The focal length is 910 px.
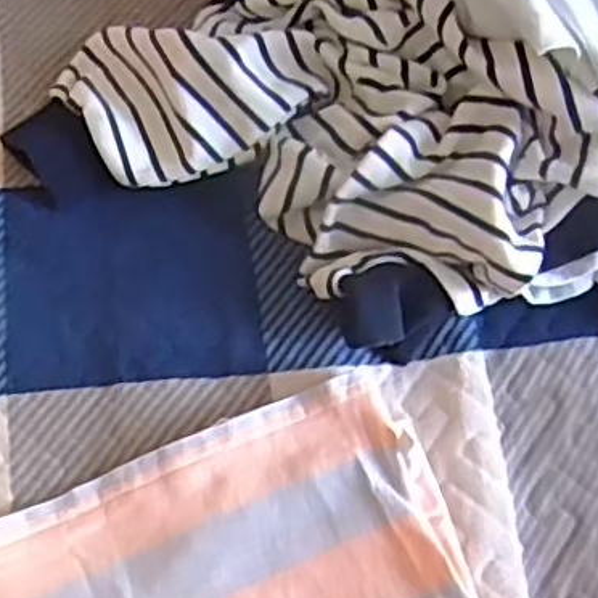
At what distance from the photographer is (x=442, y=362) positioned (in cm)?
55.5

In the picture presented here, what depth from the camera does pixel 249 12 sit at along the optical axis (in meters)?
0.590

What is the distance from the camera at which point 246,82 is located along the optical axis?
56.5cm

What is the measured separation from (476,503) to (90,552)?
216 mm

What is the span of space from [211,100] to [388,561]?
0.963 ft

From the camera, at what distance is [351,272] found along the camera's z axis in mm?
543

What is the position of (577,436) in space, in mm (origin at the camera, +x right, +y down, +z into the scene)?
(164, 81, 540)

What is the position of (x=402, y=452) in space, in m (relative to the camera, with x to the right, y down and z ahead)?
(0.058, 0.086, 0.510)

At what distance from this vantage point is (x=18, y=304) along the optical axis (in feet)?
1.834

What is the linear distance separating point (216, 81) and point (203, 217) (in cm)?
8.6

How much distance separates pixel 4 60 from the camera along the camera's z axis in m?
0.642

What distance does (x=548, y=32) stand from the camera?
482mm

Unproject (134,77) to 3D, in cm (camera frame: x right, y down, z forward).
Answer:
(-11.0, -14.7, 60.8)

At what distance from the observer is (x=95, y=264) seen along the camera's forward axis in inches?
22.41

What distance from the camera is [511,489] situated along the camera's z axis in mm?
527

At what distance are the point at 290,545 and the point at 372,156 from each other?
22.7 cm
